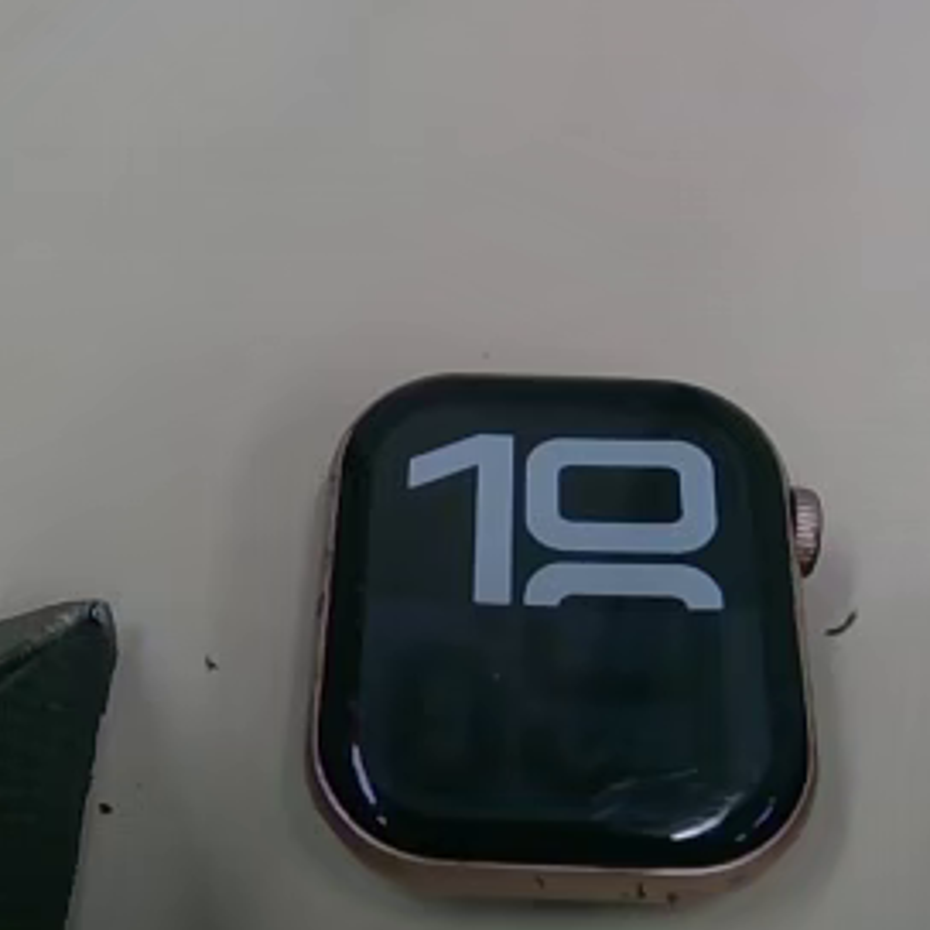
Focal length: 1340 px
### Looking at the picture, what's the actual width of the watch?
3.5 cm.

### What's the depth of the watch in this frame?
9.5 cm.

